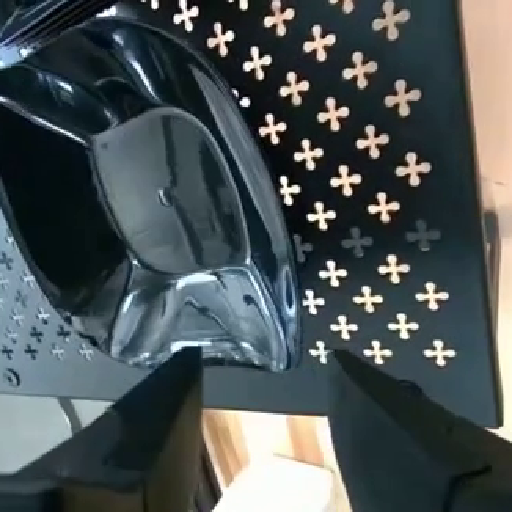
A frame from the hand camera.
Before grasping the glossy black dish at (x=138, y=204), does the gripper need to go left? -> yep
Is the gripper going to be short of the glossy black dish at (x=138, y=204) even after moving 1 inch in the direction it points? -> yep
